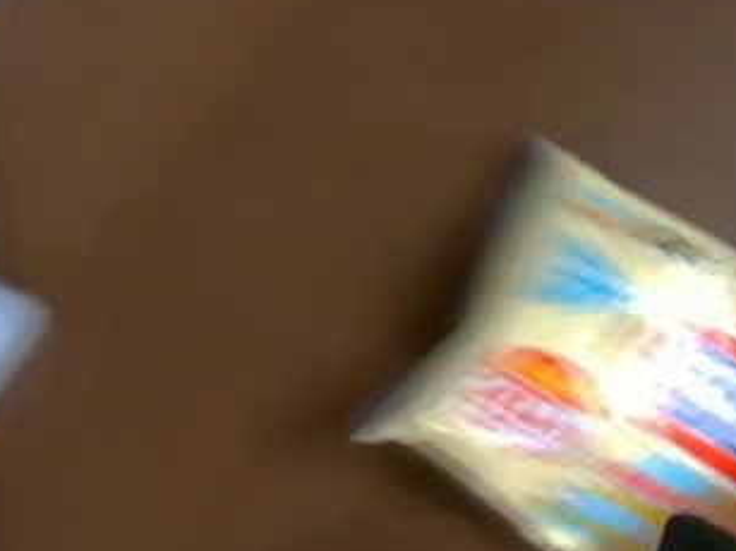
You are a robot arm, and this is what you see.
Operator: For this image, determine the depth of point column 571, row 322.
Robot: Approx. 0.272 metres.
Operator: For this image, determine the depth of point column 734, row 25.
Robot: Approx. 0.330 metres.
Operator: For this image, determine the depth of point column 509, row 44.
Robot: Approx. 0.342 metres.
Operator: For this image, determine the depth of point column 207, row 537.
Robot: Approx. 0.320 metres.
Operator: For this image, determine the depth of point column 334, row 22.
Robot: Approx. 0.355 metres.
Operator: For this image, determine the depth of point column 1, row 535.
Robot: Approx. 0.332 metres.
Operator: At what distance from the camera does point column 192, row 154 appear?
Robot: Approx. 0.353 metres.
